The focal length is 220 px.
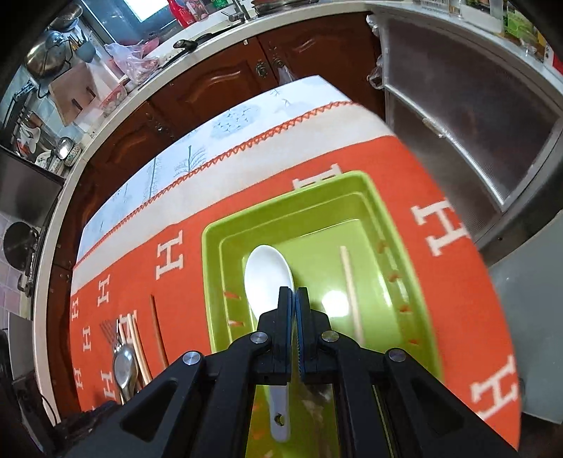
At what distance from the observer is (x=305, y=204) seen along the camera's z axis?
5.68 inches

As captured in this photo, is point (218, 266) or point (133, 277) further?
point (133, 277)

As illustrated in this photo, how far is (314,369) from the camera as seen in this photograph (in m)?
0.07

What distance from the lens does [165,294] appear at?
18.8 cm

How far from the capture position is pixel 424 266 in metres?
0.13

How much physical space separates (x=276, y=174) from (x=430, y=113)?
1.765 ft

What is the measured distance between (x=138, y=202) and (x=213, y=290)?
263 mm

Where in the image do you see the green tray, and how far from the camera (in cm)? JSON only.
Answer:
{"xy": [214, 267], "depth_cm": 14.8}

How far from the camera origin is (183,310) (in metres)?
0.17

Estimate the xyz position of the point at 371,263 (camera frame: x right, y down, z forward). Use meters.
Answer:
(0.055, 0.015, 0.140)

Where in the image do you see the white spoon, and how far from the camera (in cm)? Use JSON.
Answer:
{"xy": [269, 278], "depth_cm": 14.9}

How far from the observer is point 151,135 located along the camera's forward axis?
535 millimetres

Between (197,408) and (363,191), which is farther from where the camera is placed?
(363,191)

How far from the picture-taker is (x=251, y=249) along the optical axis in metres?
0.17

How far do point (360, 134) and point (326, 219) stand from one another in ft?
0.36

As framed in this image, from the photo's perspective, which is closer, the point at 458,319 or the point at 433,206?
the point at 458,319

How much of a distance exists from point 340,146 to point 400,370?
192 millimetres

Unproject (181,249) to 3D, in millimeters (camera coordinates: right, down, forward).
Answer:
(-113, 8, 203)

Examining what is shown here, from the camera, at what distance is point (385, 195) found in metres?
0.16
